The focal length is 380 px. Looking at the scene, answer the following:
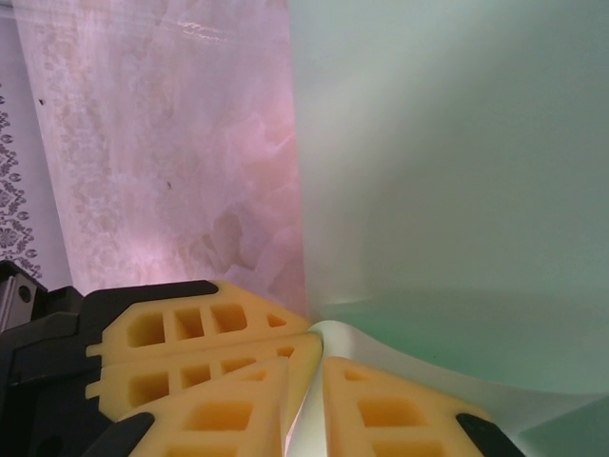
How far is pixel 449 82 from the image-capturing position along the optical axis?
0.08 meters

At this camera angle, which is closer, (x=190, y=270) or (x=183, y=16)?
(x=183, y=16)

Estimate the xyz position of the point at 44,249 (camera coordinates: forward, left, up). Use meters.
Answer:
(0.569, 0.400, -0.027)

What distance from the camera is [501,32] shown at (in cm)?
7.1

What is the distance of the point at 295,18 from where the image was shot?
0.11 meters

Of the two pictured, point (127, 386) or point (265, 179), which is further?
point (265, 179)

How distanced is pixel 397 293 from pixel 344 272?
19 millimetres

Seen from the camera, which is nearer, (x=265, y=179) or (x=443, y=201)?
(x=443, y=201)

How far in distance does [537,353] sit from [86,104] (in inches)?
14.30

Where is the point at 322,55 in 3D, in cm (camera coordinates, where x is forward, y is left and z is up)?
(10.6, -0.5, 5.0)

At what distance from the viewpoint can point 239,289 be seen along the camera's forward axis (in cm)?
11.5

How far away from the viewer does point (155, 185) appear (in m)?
0.22

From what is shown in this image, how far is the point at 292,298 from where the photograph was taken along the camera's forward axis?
0.14 meters

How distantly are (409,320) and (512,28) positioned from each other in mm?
68

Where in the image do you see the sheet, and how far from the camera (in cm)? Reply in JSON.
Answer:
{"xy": [457, 190], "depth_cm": 8.2}

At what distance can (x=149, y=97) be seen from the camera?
20.8cm

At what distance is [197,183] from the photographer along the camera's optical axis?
18.0cm

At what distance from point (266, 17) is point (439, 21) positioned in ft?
0.21
